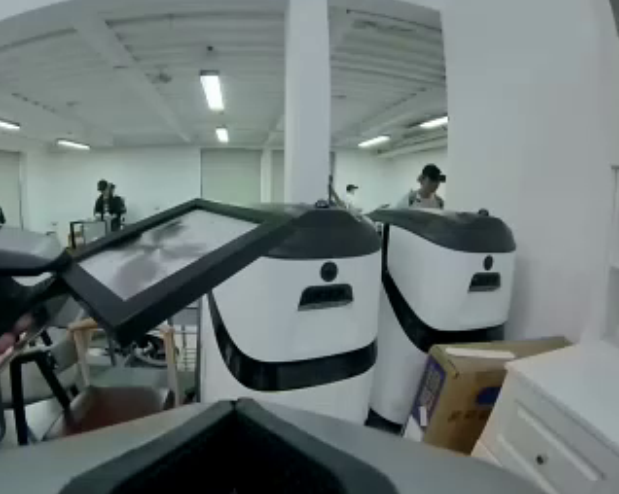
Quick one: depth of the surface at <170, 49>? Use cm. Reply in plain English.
The estimated depth of the surface at <170, 49> from the camera is 231.6 cm.

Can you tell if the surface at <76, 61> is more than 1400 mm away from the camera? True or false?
True.

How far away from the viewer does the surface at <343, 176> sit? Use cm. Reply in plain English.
Seen from the camera, the surface at <343, 176> lies at a depth of 457.9 cm.

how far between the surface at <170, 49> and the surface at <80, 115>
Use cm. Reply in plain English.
From the surface at <170, 49> to the surface at <80, 115> it is 236.6 cm.

